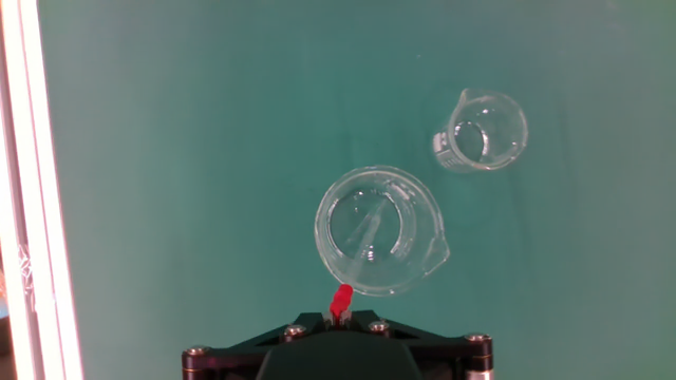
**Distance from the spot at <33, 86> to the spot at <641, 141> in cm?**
They're about 54.3 centimeters apart.

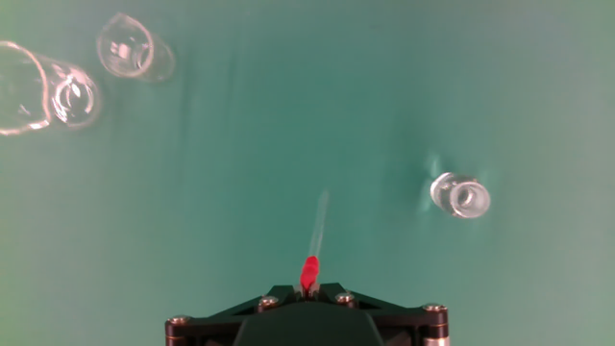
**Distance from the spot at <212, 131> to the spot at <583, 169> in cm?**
They're about 43.8 centimeters apart.

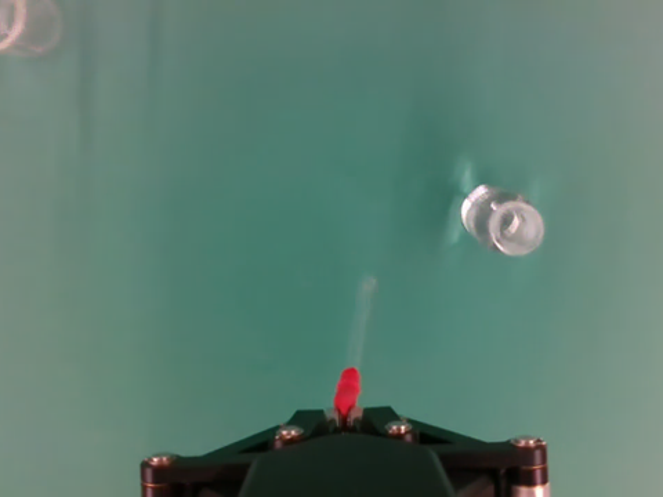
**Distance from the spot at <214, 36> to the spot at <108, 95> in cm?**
They're about 10.1 centimeters apart.

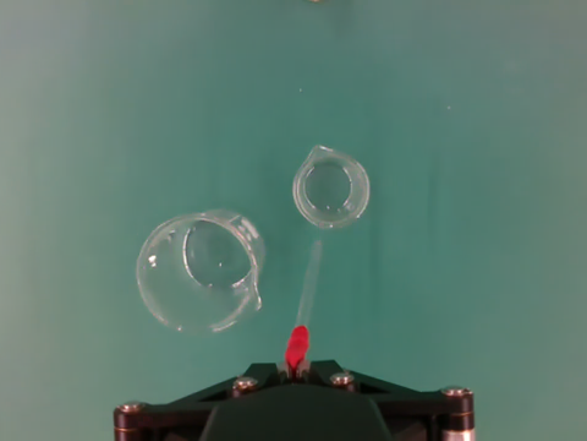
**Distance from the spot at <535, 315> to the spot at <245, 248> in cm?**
They're about 27.1 centimeters apart.

